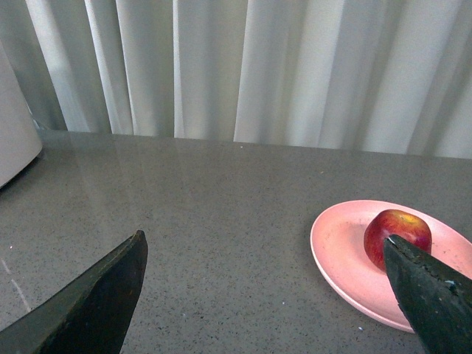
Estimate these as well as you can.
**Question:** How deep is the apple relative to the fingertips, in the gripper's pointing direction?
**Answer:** Roughly 0.215 m ahead of the tips.

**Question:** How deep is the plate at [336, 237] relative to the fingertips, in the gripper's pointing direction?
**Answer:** Roughly 0.263 m ahead of the tips.

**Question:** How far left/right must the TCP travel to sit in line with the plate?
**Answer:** It's 0.144 m right.

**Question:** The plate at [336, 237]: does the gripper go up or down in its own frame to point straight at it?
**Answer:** Move down.

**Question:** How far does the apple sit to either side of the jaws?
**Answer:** About 0.199 m right, I think.

